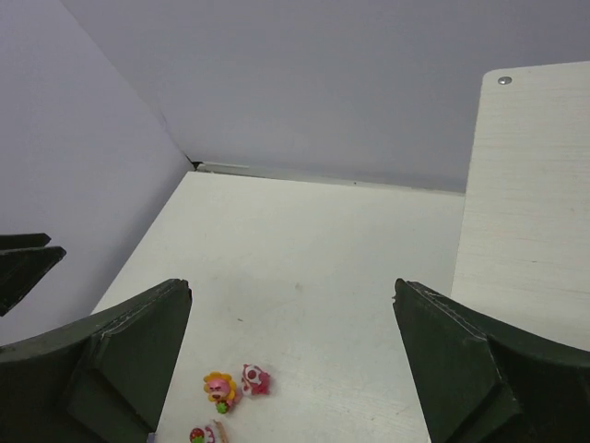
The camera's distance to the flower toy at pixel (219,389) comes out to 22.7 in.
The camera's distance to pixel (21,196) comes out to 28.9 in.
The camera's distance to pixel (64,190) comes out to 31.7 in.
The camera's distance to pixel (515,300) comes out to 9.0 in.
